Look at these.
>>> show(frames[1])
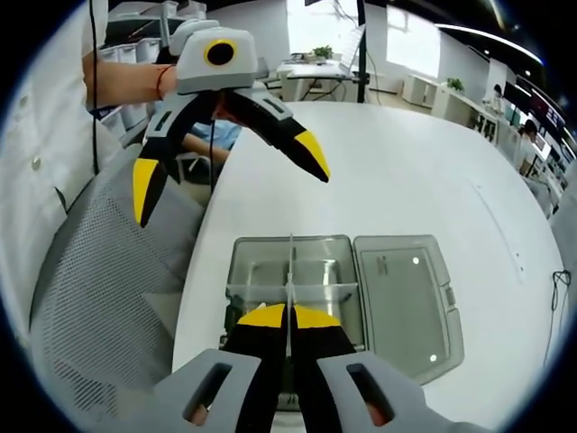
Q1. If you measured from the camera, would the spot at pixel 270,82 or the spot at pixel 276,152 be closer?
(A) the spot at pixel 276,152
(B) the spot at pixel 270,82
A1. (A) the spot at pixel 276,152

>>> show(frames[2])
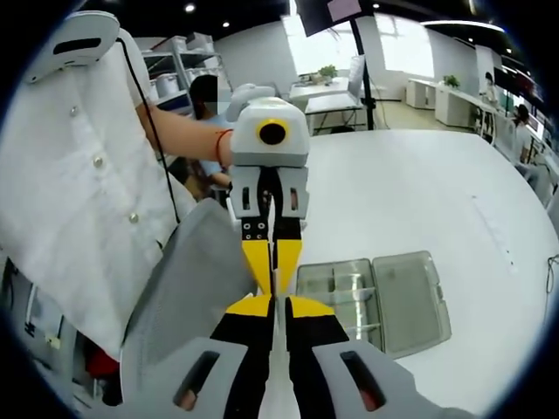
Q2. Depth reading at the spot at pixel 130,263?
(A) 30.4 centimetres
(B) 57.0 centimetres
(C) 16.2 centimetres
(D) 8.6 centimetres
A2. (C) 16.2 centimetres

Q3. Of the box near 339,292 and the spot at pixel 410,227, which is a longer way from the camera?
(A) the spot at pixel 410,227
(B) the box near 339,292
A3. (A) the spot at pixel 410,227

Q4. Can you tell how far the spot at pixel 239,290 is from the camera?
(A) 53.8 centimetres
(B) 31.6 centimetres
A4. (B) 31.6 centimetres

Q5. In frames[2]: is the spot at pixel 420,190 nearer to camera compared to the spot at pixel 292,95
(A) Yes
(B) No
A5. (A) Yes

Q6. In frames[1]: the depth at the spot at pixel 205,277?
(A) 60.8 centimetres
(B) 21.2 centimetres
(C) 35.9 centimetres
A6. (B) 21.2 centimetres

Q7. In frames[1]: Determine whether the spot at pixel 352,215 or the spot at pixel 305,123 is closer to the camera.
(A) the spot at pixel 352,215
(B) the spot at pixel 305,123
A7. (A) the spot at pixel 352,215

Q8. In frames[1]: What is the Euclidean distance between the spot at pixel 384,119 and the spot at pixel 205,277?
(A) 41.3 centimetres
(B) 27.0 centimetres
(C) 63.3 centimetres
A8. (C) 63.3 centimetres

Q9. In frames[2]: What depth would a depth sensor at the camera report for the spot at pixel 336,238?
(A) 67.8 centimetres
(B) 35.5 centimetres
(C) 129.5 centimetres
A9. (B) 35.5 centimetres

